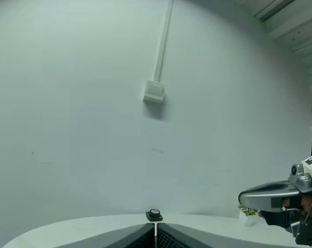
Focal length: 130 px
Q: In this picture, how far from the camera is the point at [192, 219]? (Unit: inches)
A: 21.2 in
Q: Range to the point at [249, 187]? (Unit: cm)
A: 71.5 cm
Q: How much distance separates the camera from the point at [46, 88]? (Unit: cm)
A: 54.1 cm
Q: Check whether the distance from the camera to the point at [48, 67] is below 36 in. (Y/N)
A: Y
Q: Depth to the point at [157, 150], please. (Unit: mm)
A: 612 mm
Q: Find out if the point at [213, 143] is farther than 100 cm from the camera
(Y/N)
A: N
